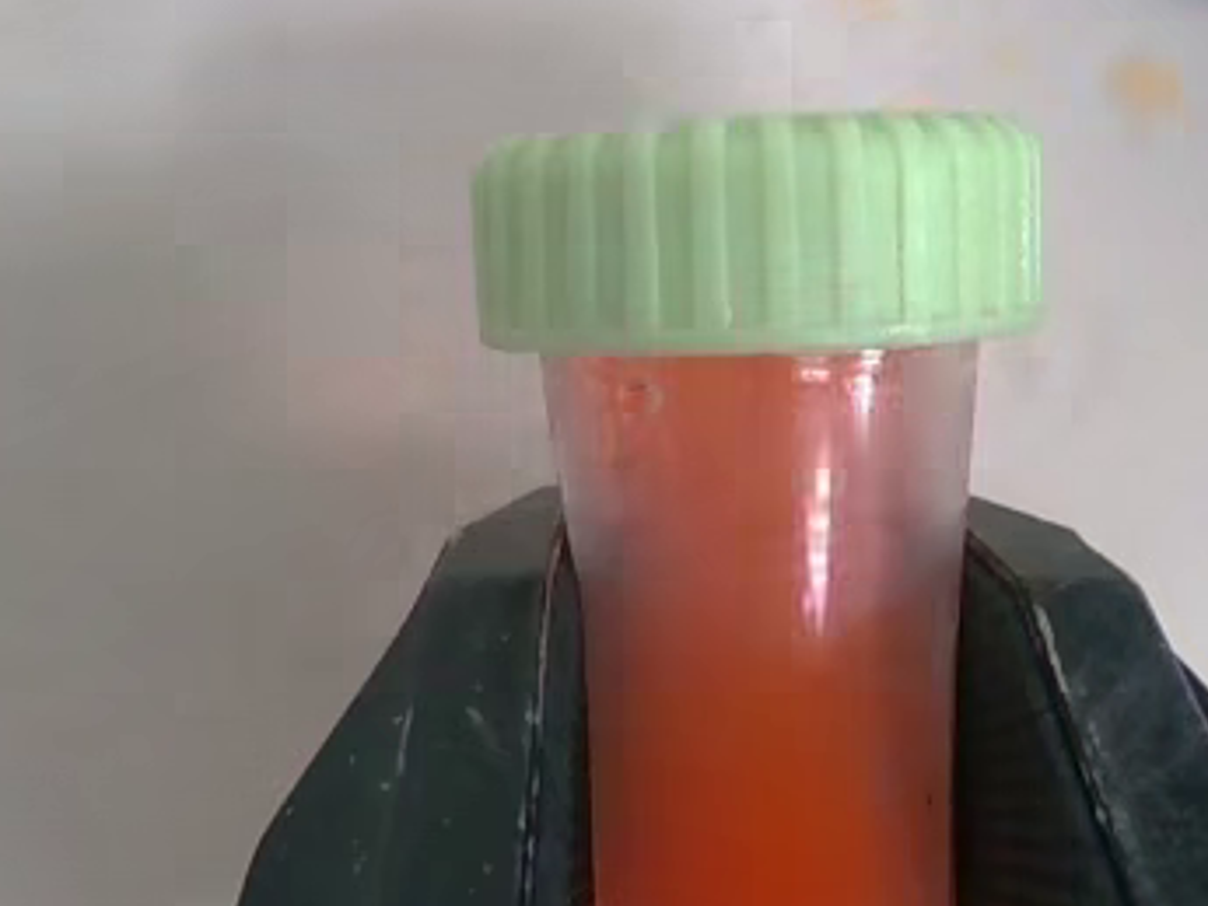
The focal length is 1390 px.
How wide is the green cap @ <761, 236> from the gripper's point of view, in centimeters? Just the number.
1.3
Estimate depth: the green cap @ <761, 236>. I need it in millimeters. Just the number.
73
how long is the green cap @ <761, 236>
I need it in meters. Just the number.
0.033
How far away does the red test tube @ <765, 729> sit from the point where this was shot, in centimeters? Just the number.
7.7
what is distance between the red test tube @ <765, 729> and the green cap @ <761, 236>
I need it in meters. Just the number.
0.027
